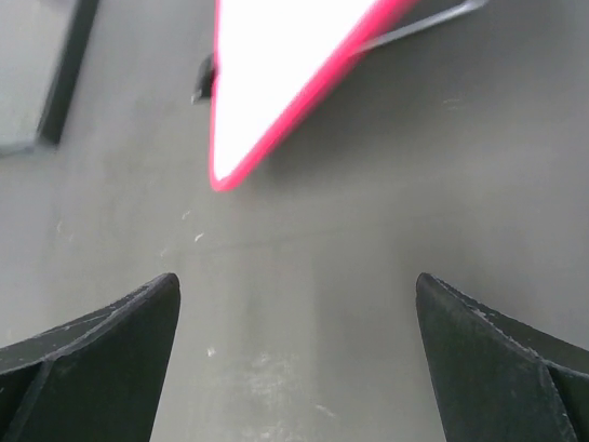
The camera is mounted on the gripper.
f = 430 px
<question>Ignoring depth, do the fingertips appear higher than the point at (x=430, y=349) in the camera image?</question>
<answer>Yes.</answer>
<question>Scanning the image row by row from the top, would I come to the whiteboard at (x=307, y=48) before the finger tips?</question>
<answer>Yes.</answer>
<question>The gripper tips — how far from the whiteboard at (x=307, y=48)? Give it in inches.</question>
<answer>3.4 inches.</answer>
